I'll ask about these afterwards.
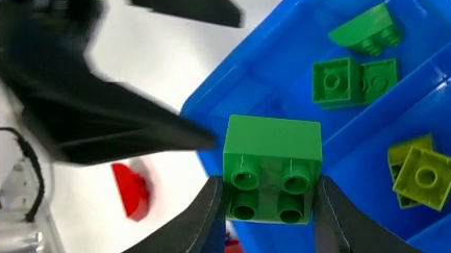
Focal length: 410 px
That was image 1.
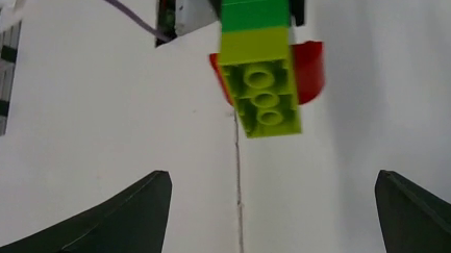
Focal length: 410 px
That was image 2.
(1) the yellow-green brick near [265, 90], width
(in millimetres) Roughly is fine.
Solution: Roughly 33 mm
